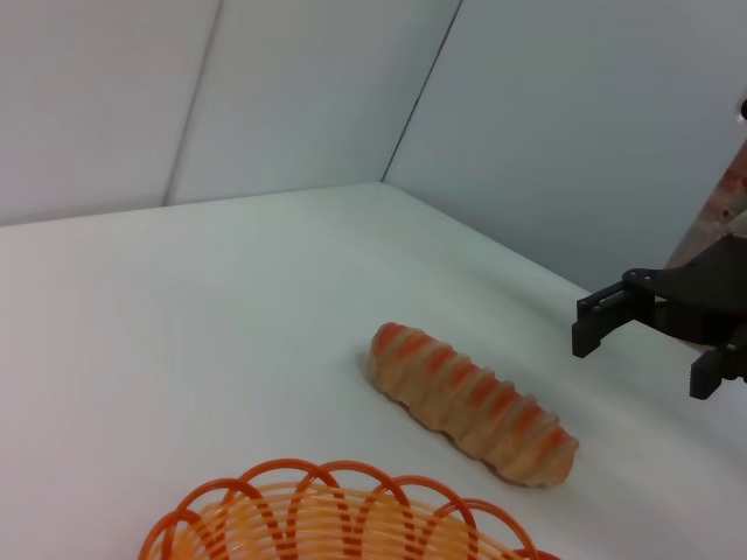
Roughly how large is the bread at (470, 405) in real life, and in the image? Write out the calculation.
Real span ~ 14.3 cm
Opposite edges: (373, 340), (569, 472)
Apparent span = sqrt((569 - 373)**2 + (472 - 340)**2) = 236 px
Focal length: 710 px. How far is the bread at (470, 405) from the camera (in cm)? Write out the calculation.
Depth = focal length * real span / apparent span = 710 * 14.3 / 236 = 43.0 cm
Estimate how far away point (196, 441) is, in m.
0.357
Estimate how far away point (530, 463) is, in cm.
41.9
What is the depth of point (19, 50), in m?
0.411
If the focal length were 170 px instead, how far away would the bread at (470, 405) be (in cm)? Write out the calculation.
Depth = focal length * real span / apparent span = 170 * 14.3 / 236 = 10.3 cm
